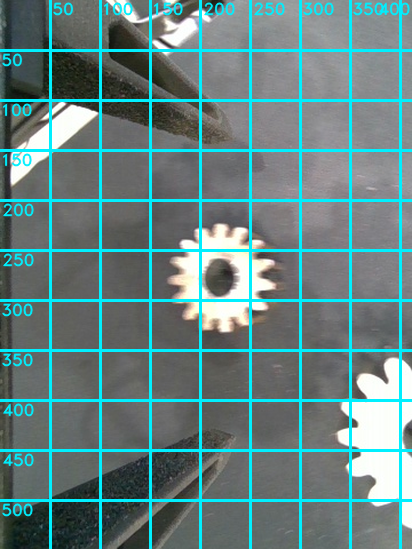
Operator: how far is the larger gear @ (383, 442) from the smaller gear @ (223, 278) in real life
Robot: Estimated: 0.076 m.
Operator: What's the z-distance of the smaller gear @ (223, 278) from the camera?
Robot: Looks like 0.149 m.
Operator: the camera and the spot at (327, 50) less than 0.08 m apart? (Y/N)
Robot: N.
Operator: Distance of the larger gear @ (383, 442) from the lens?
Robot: 0.116 m from the camera.
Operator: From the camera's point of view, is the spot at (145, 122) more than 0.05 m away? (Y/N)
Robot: Y.
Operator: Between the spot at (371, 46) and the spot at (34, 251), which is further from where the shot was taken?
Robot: My answer is the spot at (34, 251).
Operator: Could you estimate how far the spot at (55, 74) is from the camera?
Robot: Approximately 0.074 m.
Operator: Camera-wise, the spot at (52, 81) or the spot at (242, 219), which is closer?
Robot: The closer one is the spot at (52, 81).
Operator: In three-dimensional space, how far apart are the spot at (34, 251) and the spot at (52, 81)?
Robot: Roughly 0.158 m.
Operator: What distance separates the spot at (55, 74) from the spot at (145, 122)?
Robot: Looks like 0.034 m.
